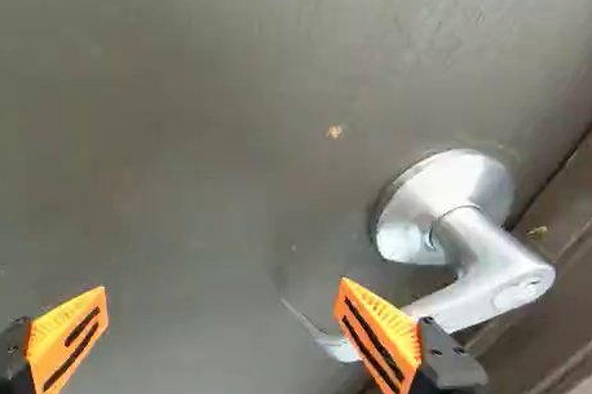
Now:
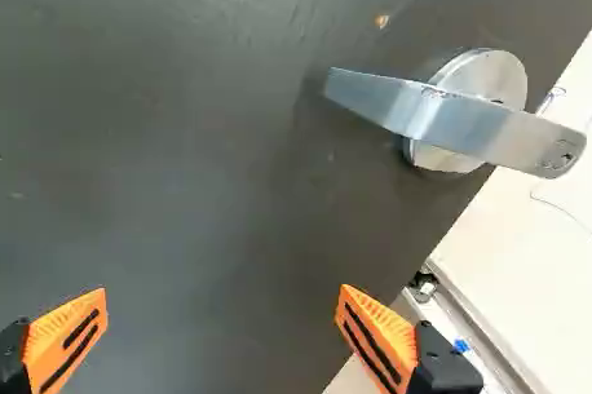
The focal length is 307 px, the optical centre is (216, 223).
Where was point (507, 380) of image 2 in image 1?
hidden
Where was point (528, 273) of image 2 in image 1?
hidden
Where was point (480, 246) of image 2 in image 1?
hidden
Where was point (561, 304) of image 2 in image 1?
hidden
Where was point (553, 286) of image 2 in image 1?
hidden
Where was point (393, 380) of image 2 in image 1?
on the gripper
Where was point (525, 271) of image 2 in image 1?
hidden
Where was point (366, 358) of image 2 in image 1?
on the gripper
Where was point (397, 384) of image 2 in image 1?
on the gripper
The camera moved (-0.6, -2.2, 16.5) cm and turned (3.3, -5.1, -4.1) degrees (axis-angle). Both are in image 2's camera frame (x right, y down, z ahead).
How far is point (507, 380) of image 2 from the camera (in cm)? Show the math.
Match in image 1: hidden, so can't triangulate
Depth by eye ≈ 46.2 cm
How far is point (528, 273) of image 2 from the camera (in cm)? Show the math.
Match in image 1: hidden, so can't triangulate
Depth by eye ≈ 47.5 cm
